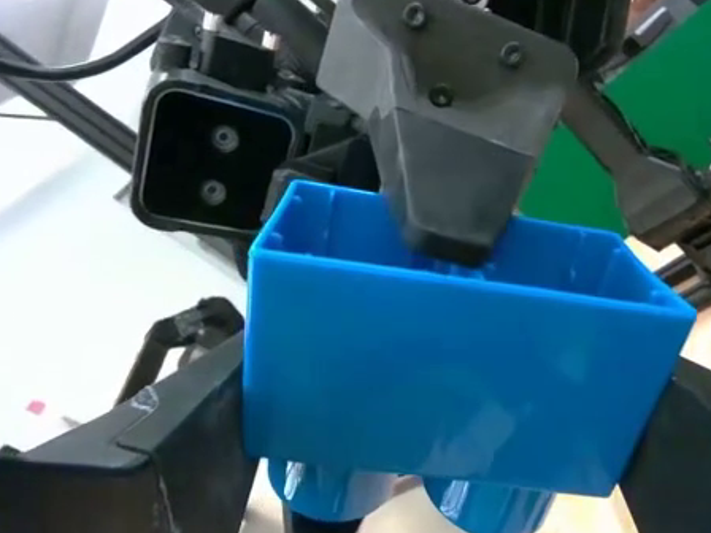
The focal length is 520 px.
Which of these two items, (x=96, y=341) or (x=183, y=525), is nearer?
(x=183, y=525)

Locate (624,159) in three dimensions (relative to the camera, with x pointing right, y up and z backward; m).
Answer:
(0.259, 0.103, -0.476)

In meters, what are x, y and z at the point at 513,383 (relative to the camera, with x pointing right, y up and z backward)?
(0.024, -0.018, -0.077)

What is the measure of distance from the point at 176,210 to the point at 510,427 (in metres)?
0.133

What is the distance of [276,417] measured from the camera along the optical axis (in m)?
0.084

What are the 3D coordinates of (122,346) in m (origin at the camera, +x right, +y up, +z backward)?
(-1.478, -0.511, -3.395)

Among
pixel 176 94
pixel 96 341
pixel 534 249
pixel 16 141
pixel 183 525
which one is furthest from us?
pixel 16 141

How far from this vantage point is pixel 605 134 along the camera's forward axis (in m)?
0.473

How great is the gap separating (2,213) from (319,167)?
3971 mm

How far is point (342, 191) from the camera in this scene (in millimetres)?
96

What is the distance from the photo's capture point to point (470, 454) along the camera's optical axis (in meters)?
0.084

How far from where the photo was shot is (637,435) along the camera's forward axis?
8.1 cm

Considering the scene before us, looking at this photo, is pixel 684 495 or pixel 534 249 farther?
pixel 534 249

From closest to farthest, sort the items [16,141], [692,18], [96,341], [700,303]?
[700,303] < [692,18] < [96,341] < [16,141]

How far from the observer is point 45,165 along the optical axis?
3.658 metres

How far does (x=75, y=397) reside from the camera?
316.2 cm

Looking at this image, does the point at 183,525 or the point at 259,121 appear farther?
the point at 259,121

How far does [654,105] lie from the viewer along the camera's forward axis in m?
1.270

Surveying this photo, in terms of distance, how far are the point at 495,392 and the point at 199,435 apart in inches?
1.70

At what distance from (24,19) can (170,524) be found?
3.669 meters

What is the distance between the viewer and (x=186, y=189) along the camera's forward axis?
17.2 centimetres

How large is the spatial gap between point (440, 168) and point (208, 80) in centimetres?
10.2

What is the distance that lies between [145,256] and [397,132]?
12.779 feet
